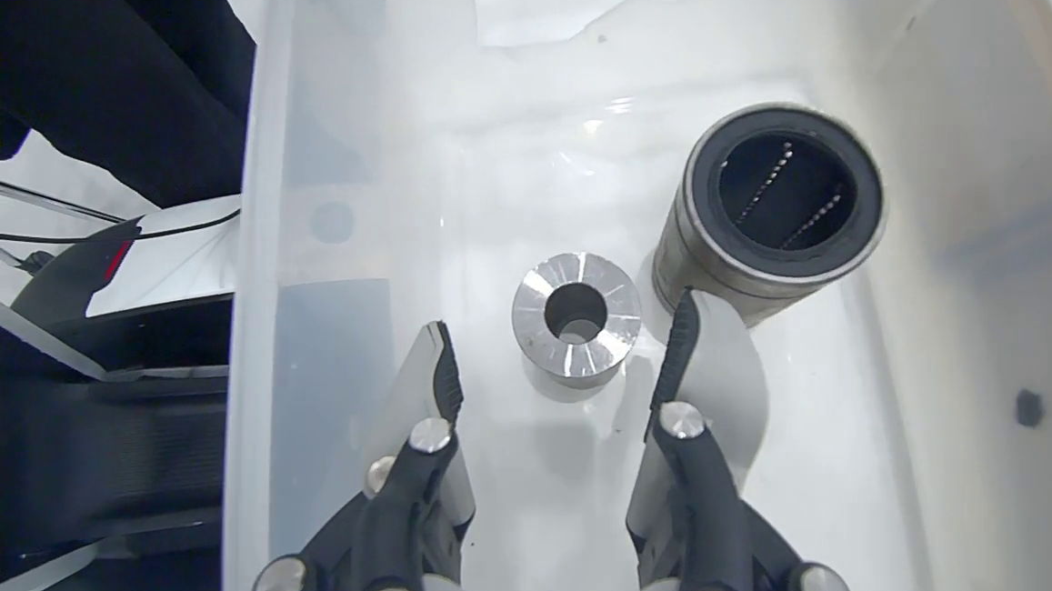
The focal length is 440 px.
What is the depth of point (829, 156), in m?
0.110
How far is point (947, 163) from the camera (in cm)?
12.5
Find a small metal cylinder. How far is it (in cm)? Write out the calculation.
Position in the image: (576, 307)
Edge pixels: (522, 281), (630, 351)
Size in pixels = sqrt((630 - 522)**2 + (351 - 281)**2) = 129 px
Actual size ~ 3.9 cm
Depth = focal length * actual size / size in pixels = 440 * 3.9 / 129 = 13.3 cm
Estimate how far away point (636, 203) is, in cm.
18.7
